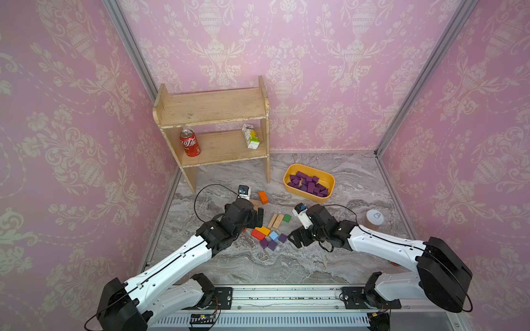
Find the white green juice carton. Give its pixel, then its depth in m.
(252, 141), 0.906 m
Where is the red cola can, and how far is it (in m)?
(188, 140), 0.839 m
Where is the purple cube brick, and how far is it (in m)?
(272, 245), 0.862 m
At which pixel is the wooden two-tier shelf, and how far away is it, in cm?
(207, 128), 113.3 cm
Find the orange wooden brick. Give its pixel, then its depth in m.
(264, 200), 0.999 m
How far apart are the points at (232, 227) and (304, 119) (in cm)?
72.6
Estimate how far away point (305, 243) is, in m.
0.742
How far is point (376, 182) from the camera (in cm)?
109.5
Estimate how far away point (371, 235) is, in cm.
55.2
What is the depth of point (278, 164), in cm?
118.2
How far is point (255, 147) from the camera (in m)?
0.933
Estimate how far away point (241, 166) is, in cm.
116.7
